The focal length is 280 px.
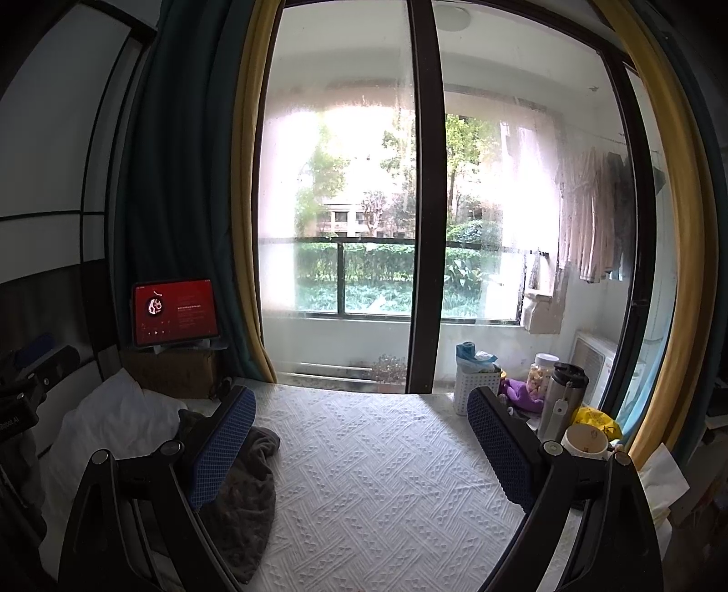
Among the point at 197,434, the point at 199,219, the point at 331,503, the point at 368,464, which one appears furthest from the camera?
the point at 199,219

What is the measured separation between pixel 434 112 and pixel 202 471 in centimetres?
79.2

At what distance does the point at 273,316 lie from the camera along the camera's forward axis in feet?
2.52

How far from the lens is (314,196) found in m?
0.69

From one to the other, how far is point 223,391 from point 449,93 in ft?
3.38

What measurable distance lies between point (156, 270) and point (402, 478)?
829 millimetres

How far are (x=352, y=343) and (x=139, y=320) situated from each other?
601mm

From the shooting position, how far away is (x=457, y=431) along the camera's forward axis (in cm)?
54.6

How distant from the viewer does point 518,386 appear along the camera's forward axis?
59.6 cm

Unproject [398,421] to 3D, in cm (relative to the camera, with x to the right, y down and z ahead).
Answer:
(8.6, 24.5, 59.9)

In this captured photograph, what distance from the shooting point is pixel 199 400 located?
23.84 inches

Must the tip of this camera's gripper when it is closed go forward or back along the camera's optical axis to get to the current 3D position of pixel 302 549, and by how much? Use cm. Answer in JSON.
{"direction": "forward", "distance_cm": 14.8}

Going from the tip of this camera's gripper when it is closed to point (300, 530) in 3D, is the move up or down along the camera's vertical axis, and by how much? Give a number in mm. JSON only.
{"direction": "down", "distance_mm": 281}

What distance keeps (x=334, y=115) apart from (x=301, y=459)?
2.704ft

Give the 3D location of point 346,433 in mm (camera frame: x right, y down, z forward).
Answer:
(-30, 256, 555)

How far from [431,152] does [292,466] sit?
29.90 inches

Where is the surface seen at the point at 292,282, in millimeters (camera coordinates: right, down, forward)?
(-187, -82, 751)

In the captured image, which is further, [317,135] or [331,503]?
[317,135]

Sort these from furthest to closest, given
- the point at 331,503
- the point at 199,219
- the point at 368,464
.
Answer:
1. the point at 199,219
2. the point at 368,464
3. the point at 331,503

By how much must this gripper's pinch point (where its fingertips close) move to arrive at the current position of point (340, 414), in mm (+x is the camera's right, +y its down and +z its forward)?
(-49, 201, 495)

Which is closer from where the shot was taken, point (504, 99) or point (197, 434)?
point (197, 434)

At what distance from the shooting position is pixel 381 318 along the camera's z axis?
2.583 feet

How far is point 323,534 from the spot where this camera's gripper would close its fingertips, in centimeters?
33.9

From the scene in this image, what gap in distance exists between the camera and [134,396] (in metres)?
0.45

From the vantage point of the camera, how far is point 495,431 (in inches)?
3.32

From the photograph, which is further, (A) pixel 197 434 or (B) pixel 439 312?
(B) pixel 439 312

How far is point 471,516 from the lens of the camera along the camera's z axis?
1.065 feet
